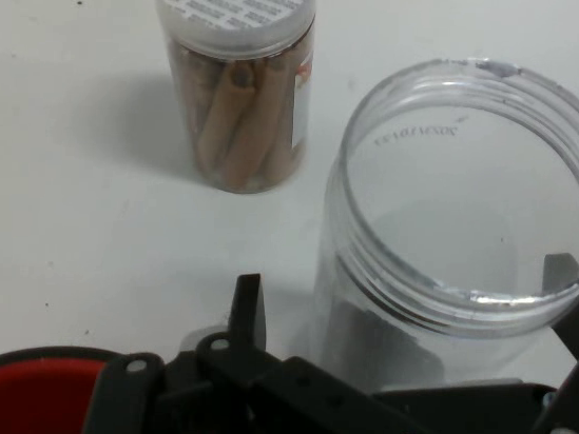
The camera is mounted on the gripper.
Input: I want to know how far pixel x=576, y=80 is from the camera.
Output: 14.7 in
Input: Give me the depth of pixel x=121, y=16.
Output: 15.4 in
Input: Identify the one closer to the camera: pixel x=136, y=30 or pixel x=68, y=245.
Output: pixel x=68, y=245
Input: From where the camera stands, is pixel x=319, y=154 or pixel x=216, y=430 closer?
Output: pixel x=216, y=430
Input: Less than 5.4 in between the lens and pixel x=294, y=133? Return a boolean.
Output: false
Input: Kindly provide the distance between pixel x=319, y=154 and pixel x=68, y=245.
Output: 5.4 in
